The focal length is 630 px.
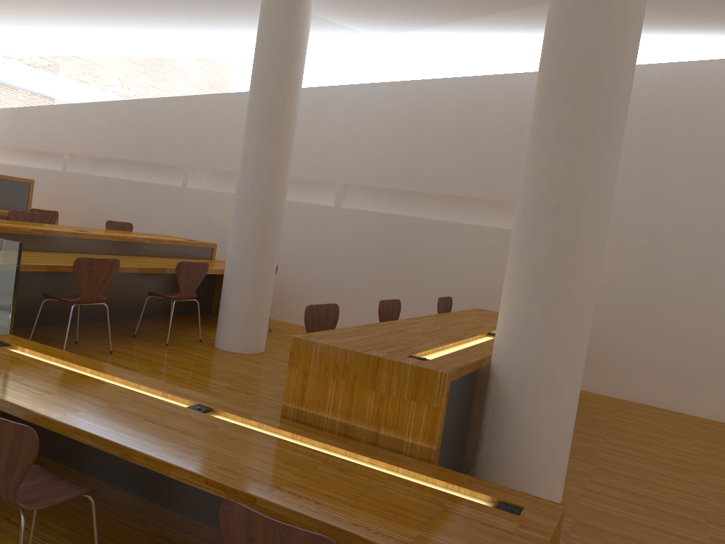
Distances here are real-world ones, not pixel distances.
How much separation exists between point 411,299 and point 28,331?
352cm

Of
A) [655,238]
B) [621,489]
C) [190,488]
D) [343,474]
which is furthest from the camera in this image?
[655,238]

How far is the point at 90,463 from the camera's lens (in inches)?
132

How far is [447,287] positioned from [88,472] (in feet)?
12.8

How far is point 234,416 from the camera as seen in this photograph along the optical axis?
281 cm

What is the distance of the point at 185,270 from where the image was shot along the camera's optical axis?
510 centimetres

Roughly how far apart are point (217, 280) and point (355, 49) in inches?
118

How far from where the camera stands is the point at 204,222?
25.4ft

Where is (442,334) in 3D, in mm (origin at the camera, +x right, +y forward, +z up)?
(467, 3645, -364)

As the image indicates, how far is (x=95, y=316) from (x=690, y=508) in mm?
4756

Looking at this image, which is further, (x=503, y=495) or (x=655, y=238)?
(x=655, y=238)

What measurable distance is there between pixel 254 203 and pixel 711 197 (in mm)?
3873

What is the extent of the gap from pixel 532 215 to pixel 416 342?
0.87 m

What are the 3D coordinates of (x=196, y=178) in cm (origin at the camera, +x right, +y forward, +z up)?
(-211, 799, 118)

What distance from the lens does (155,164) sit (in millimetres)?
8379

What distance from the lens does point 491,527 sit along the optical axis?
80.6 inches

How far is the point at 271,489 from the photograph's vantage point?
2.08m

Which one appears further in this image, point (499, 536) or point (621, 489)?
point (621, 489)

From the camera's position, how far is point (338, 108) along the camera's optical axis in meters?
6.94

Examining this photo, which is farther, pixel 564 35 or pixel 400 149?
pixel 400 149

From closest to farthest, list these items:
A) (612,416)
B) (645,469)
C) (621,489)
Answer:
(621,489)
(645,469)
(612,416)

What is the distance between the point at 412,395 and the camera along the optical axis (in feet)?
8.61

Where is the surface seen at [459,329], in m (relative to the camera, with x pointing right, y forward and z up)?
(0.62, 4.02, -0.37)
